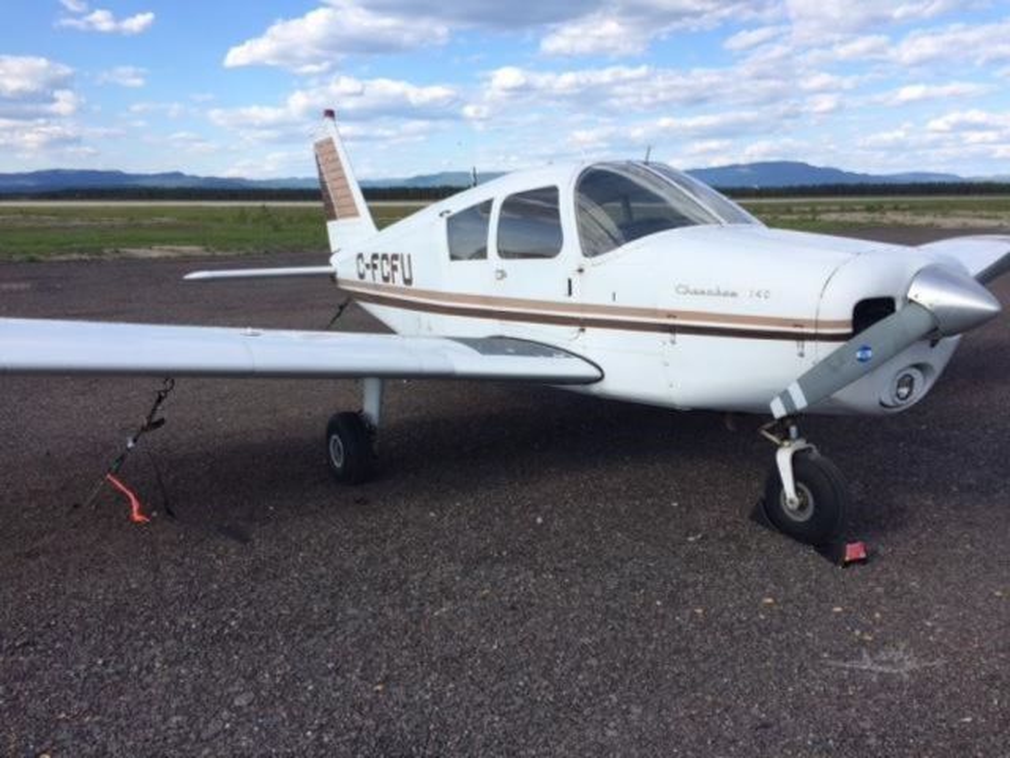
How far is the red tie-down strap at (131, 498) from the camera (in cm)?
564.5
